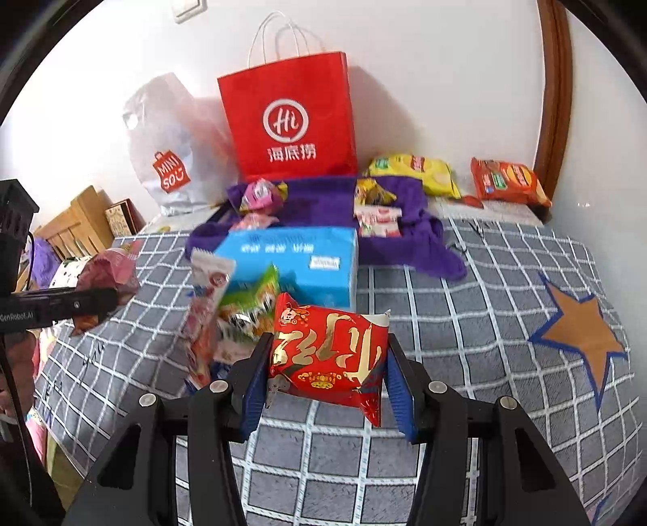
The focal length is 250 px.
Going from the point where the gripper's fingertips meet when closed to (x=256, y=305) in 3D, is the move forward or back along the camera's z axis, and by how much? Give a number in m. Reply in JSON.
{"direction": "forward", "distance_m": 0.066}

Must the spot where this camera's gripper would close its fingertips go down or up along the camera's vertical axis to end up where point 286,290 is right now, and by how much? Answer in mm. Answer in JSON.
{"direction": "up", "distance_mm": 23}

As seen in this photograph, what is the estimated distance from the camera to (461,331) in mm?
212

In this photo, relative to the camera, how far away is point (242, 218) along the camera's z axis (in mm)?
389

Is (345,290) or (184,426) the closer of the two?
(184,426)

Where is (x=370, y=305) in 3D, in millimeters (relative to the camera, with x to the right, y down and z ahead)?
(43, 31, 254)

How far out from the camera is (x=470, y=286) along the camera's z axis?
0.813ft

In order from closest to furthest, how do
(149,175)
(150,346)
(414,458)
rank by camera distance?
1. (414,458)
2. (150,346)
3. (149,175)

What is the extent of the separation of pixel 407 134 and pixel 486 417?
0.540 meters

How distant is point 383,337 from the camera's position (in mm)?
102

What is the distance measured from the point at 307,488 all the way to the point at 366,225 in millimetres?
300

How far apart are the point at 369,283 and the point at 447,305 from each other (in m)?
0.090

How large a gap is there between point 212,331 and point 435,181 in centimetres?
43.3

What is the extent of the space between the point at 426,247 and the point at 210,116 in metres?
0.508

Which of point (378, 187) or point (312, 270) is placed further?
point (378, 187)

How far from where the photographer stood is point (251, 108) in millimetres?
361

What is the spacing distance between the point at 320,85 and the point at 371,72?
0.148 metres

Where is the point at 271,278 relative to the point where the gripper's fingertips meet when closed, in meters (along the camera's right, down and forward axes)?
(-0.049, -0.034, 0.073)

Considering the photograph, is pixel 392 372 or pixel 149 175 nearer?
pixel 392 372

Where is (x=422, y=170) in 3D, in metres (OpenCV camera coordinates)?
(0.182, -0.202, 0.428)

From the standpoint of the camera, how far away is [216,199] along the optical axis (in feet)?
1.600

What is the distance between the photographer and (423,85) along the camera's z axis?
0.371 m

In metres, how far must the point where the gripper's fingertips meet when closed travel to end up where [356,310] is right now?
0.124

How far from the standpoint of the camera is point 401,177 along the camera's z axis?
15.93 inches

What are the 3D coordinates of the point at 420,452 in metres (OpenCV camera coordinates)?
(0.067, 0.128, 0.138)

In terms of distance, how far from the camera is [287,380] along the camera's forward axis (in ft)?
0.300

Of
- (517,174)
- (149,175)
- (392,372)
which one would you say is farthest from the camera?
(149,175)
